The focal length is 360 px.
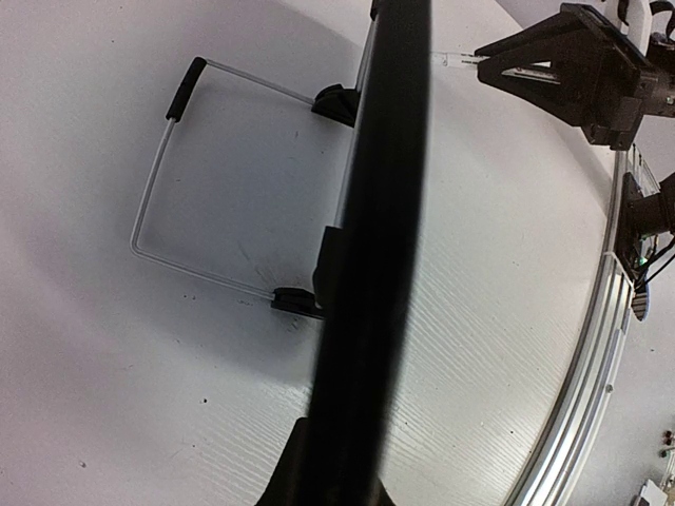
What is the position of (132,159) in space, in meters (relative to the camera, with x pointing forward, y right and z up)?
(0.216, -0.134, 0.059)

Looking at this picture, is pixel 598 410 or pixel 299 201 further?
pixel 598 410

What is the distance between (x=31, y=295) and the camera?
0.174 metres

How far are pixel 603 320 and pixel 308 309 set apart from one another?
383 millimetres

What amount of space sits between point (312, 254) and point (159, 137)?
0.137 meters

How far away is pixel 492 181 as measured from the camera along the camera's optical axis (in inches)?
13.04

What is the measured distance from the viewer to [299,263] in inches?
9.57

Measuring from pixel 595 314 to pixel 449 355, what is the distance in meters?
0.247

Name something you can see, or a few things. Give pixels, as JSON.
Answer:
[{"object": "wire stand", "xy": [148, 198]}]

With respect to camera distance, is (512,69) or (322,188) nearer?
(512,69)

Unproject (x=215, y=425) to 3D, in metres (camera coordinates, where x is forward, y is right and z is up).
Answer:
(0.201, -0.071, -0.113)

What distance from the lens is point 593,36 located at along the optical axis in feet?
0.481

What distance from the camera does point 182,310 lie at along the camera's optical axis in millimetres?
210

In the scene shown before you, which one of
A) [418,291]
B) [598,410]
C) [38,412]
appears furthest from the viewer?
[598,410]

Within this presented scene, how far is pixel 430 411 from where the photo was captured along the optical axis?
0.837ft

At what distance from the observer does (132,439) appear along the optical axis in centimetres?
17.9

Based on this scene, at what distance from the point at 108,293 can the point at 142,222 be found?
0.051 m

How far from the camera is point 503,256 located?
1.035 feet
